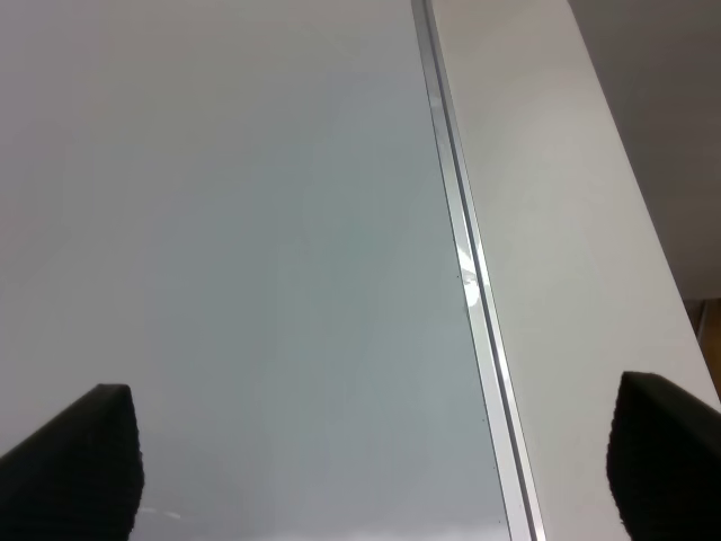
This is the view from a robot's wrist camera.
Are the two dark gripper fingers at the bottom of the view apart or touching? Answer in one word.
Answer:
Apart
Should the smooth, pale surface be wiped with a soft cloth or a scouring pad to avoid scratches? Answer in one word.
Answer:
Cloth
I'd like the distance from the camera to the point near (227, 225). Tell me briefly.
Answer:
The point near (227, 225) sits about 0.429 meters away.
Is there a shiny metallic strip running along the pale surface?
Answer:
Yes, a shiny silver strip runs along it.
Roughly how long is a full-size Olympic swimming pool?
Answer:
50 metres
